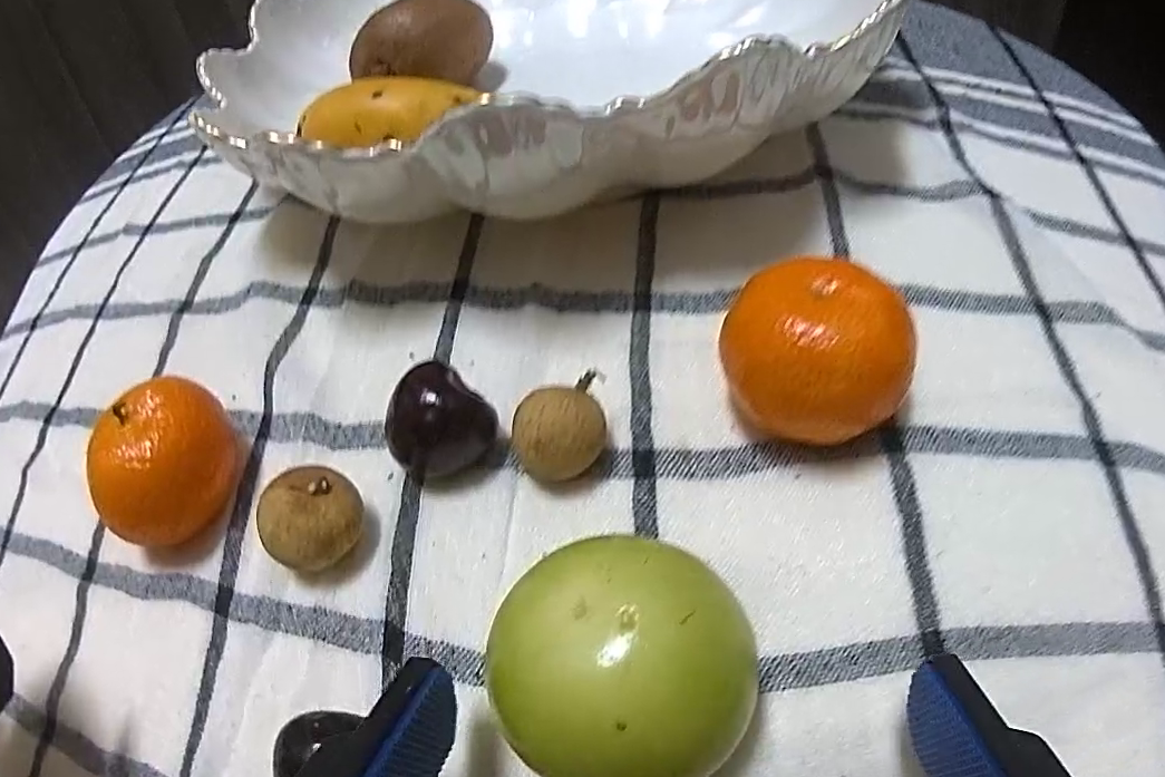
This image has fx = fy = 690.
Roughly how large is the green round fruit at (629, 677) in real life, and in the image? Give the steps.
Actual size ~ 4.6 cm
Endpoints: (525, 573), (720, 768)
Apparent size = sqrt((720 - 525)**2 + (768 - 573)**2) = 276 px
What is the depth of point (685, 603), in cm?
10.6
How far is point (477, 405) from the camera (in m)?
0.157
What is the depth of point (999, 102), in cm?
25.9
